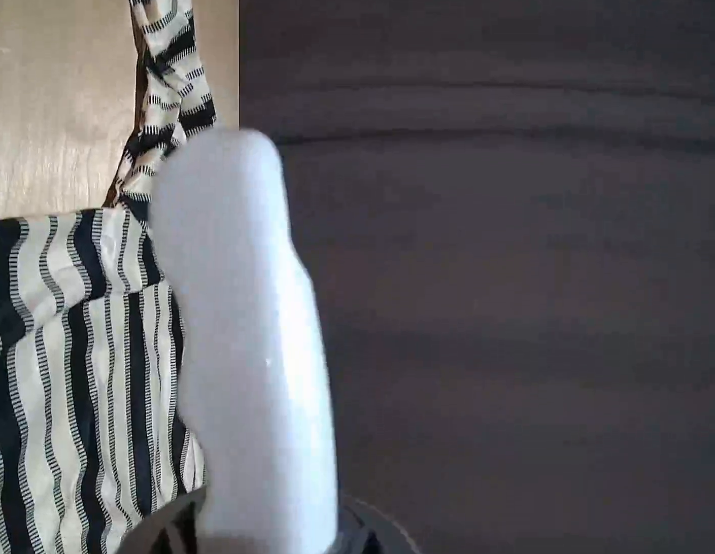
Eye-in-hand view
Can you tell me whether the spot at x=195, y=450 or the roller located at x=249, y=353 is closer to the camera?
The roller located at x=249, y=353.
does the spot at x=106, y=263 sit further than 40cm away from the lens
No.
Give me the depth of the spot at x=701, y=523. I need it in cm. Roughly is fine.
101cm.
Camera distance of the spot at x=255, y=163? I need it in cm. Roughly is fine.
8cm.
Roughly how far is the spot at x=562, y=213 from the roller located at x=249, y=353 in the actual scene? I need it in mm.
1026mm.
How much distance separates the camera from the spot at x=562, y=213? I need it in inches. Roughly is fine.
40in.
